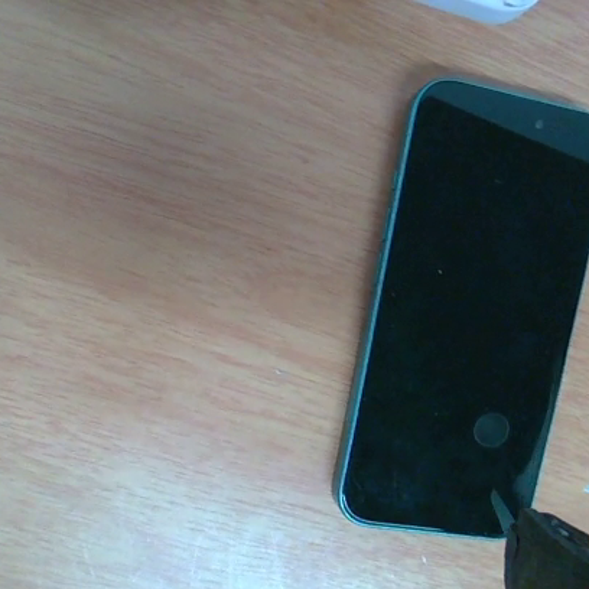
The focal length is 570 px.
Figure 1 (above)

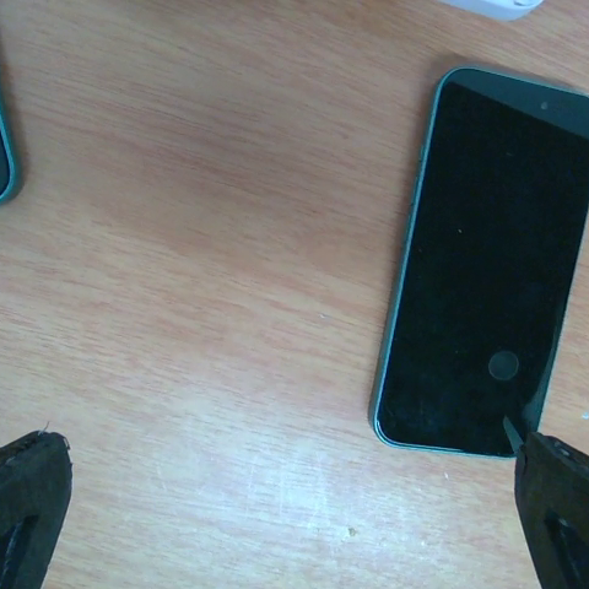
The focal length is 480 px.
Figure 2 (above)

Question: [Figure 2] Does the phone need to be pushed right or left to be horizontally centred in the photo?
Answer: left

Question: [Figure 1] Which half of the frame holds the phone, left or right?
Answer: right

